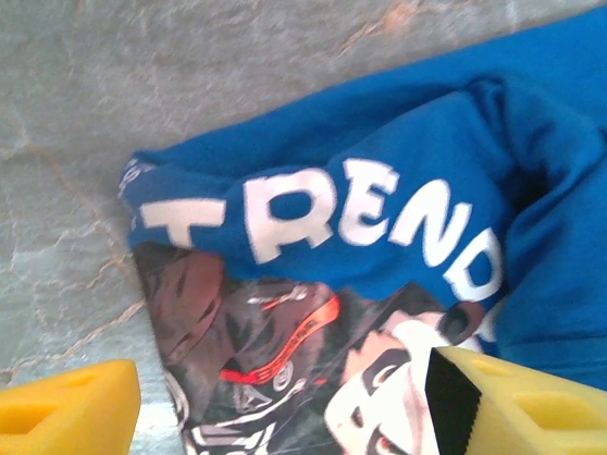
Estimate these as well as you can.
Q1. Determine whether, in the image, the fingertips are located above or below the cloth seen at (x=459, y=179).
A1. below

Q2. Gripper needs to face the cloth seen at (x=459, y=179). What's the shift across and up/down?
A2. right by 2.5 inches; up by 0.6 inches

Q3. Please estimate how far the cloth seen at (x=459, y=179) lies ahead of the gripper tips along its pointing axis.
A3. 3.1 inches

